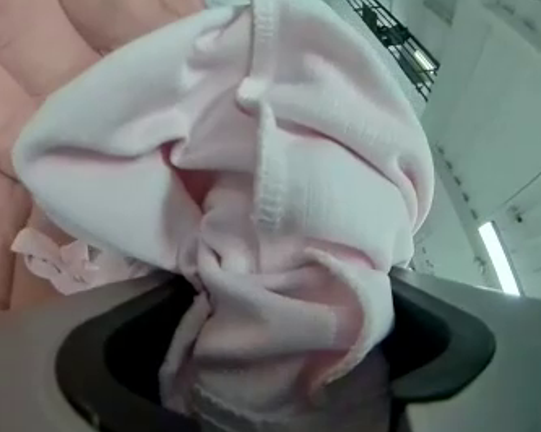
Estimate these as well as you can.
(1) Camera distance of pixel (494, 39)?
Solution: 3.9 ft
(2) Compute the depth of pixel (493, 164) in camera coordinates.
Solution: 6.0 ft
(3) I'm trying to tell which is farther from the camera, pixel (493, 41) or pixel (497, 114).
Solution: pixel (497, 114)
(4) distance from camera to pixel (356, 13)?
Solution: 12.0 ft
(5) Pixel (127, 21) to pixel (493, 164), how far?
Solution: 9.2 ft
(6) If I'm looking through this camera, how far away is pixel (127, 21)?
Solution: 0.9 ft
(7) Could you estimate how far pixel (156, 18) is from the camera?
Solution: 0.9 ft
